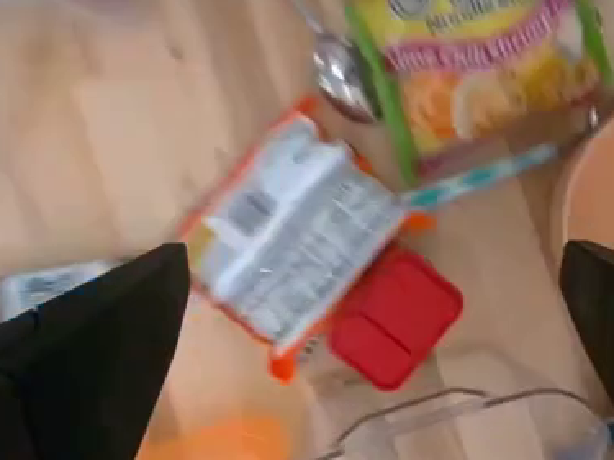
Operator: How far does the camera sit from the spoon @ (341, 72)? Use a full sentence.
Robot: The distance from the camera to the spoon @ (341, 72) is 13.5 inches.
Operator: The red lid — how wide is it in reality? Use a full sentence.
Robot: The width of the red lid is 2.6 inches.
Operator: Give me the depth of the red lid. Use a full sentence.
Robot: The range from the camera to the red lid is 10.7 inches.
